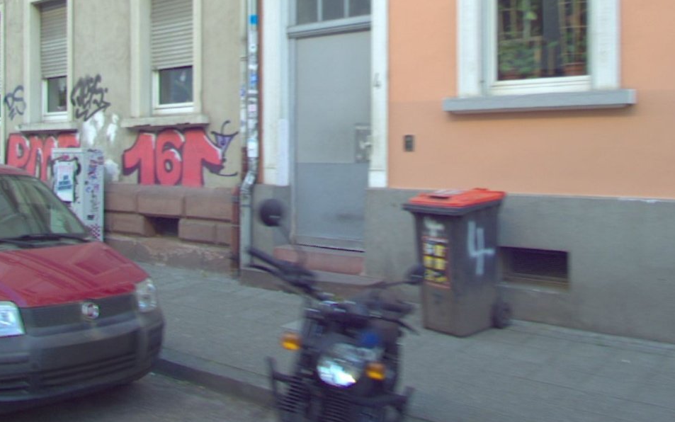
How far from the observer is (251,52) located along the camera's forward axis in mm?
7386

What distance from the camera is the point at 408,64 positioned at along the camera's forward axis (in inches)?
255

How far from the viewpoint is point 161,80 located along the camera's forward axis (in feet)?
29.3

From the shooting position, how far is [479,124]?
20.1 ft

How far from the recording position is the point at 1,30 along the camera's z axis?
11.0 metres

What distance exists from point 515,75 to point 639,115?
1182 millimetres

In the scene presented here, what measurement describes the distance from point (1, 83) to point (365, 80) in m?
7.06

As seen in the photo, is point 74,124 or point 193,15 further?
point 74,124

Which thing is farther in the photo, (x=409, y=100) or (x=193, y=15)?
(x=193, y=15)

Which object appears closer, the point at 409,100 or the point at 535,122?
the point at 535,122

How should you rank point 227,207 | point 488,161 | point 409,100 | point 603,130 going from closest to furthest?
point 603,130 < point 488,161 < point 409,100 < point 227,207

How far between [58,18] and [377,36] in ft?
19.3

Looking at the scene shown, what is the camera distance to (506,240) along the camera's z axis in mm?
5683

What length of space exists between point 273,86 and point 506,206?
3003 mm

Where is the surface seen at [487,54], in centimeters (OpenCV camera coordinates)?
(128, -130, 603)

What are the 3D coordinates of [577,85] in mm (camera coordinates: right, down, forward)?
(1927, -991, 5766)

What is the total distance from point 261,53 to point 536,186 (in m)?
3.29

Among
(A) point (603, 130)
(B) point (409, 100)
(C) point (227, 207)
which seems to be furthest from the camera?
(C) point (227, 207)

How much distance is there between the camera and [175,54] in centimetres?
868

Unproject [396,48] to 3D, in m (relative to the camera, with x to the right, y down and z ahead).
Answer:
(0.55, -1.48, 6.54)

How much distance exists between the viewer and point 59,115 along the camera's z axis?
34.0 feet

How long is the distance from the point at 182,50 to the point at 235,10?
1.22m

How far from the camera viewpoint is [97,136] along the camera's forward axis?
946cm
